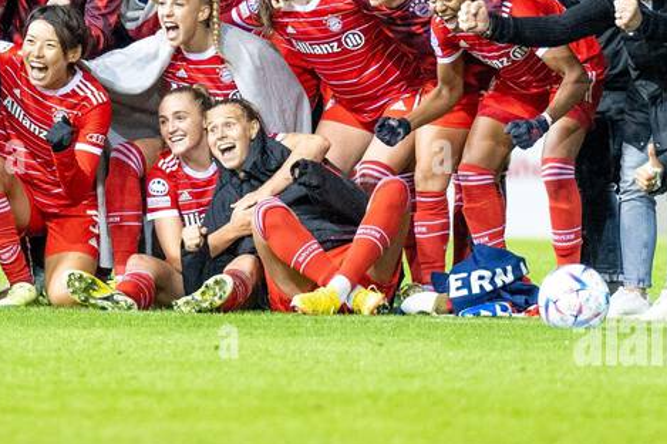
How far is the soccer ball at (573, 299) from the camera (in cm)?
1157.8
